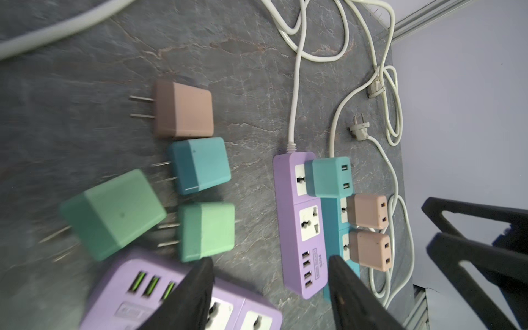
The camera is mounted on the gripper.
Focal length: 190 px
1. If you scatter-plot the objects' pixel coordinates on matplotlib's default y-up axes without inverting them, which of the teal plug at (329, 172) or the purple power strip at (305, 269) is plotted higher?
The purple power strip.
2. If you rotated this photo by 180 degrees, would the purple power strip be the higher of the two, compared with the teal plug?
Yes.
